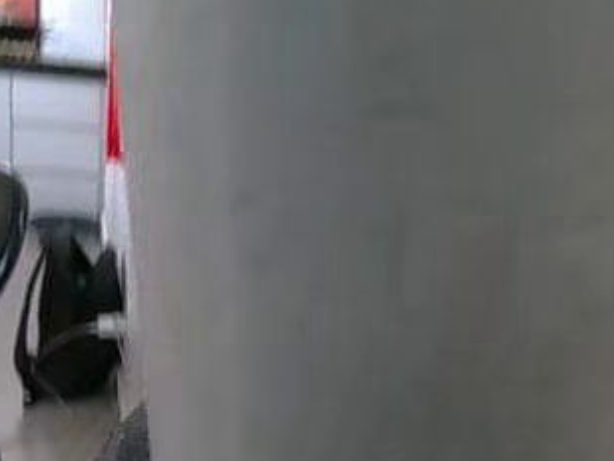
[request] Please tell me the depth of the point at column 441, row 448 as seen from the camera.
Options: 8.1 centimetres | 5.3 centimetres
[reply] 5.3 centimetres
[request] depth of the point at column 603, row 274
Options: 5.0 centimetres | 7.1 centimetres | 3.5 centimetres | 2.5 centimetres
[reply] 5.0 centimetres
[request] Measure the point at column 373, row 360 to the point at column 599, row 76, straight line.
[reply] 2.2 centimetres.
[request] is the camera less than 2 centimetres away from the point at column 467, row 384
Options: Yes | No
[reply] No
[request] Tell me if the point at column 599, row 76 is beyond 7.1 centimetres from the camera.
Options: No | Yes
[reply] No
[request] The point at column 603, row 274 from the point at column 561, row 448, distance?
[reply] 1.2 centimetres.
[request] Say how far the point at column 467, row 384 is from the point at column 313, row 240.
[reply] 1.4 centimetres.
[request] Please verify whether the lens is less than 3.7 centimetres from the point at column 313, row 240.
Options: Yes | No
[reply] No
